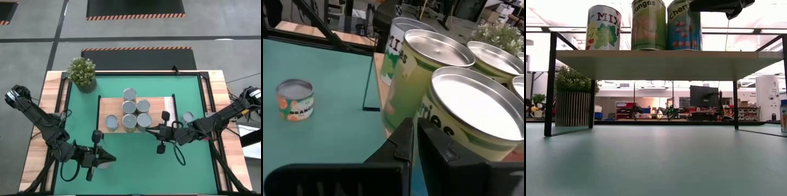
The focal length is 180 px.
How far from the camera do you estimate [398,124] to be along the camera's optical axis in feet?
0.602

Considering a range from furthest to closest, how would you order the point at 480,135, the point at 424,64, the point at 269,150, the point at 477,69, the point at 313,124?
1. the point at 313,124
2. the point at 269,150
3. the point at 477,69
4. the point at 424,64
5. the point at 480,135

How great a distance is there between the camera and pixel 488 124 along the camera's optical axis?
0.095 m

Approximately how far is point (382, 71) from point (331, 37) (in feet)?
1.162

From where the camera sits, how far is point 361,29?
2548 mm

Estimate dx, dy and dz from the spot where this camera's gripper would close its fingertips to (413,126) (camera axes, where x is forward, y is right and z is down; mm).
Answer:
(-17, -5, -3)

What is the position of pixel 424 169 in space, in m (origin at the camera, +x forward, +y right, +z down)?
(0.086, 0.015, 0.035)

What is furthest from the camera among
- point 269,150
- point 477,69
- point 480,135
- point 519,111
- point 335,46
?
point 335,46

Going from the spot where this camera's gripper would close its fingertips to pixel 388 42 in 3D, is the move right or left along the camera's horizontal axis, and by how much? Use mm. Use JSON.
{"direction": "left", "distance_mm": 22}

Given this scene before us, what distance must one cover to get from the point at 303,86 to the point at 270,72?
15.1cm

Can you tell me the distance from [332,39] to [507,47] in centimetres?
49.3

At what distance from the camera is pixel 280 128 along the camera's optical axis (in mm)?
328

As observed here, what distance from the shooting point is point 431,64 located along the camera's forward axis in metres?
0.135

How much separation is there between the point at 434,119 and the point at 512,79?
88mm

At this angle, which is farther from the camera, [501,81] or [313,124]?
[313,124]

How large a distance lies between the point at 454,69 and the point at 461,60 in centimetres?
3.4

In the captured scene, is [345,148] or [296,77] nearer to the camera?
[345,148]

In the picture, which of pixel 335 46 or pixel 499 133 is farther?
pixel 335 46

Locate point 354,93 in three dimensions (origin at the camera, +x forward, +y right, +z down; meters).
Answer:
(0.448, -0.096, -0.012)

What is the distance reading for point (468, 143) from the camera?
0.090 meters

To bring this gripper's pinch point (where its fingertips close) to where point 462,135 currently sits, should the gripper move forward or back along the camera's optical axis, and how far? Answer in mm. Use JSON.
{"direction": "back", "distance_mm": 18}

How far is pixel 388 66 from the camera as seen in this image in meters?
0.247

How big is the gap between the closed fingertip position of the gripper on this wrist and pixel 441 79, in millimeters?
35

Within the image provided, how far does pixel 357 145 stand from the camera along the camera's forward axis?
1.112ft

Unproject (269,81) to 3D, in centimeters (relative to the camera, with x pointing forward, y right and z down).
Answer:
(40.8, -27.9, -3.7)

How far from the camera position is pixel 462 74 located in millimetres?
125

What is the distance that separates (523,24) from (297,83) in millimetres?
3999
